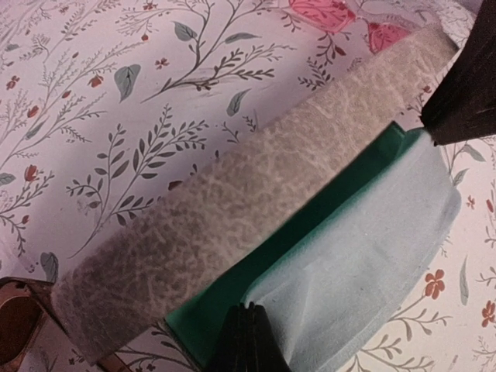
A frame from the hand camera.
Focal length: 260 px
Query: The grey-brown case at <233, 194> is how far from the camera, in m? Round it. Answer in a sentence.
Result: Looking through the camera, the grey-brown case at <233, 194> is about 0.04 m away.
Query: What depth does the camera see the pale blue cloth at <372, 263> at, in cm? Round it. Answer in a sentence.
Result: In this image, the depth of the pale blue cloth at <372, 263> is roughly 11 cm.
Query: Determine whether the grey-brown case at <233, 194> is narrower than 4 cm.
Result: yes
